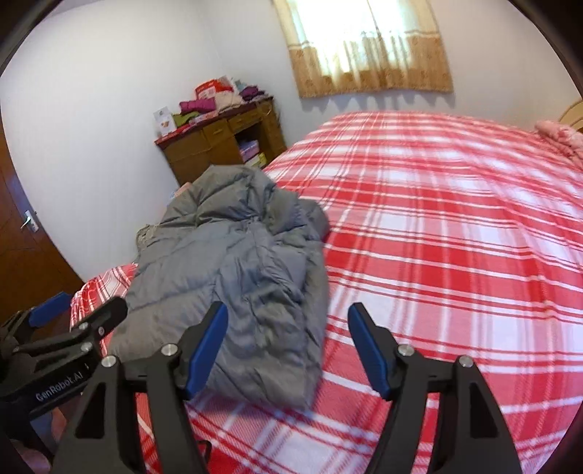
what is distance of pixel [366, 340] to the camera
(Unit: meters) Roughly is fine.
0.09 m

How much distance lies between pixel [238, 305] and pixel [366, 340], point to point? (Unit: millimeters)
132 mm

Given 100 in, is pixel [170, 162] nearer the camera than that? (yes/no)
yes

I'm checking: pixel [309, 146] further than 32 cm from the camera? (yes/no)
yes

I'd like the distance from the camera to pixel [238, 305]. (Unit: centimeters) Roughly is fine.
19 cm

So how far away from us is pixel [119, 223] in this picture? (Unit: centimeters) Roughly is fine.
137 cm

